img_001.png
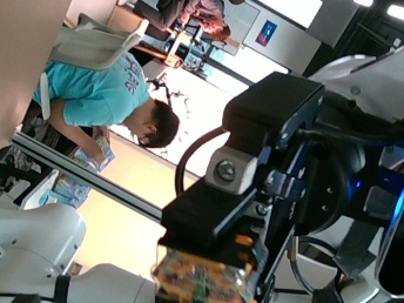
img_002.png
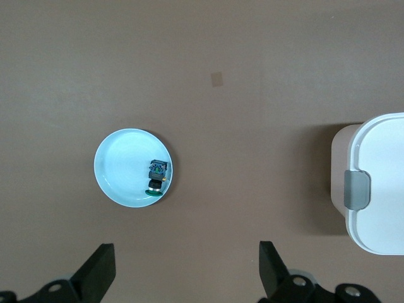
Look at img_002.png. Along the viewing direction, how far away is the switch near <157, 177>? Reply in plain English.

It's roughly 21.3 in from the lens.

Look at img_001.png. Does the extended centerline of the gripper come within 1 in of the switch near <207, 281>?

no

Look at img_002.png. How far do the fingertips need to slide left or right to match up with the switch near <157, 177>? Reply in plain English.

I'd say 3.7 in to the left.

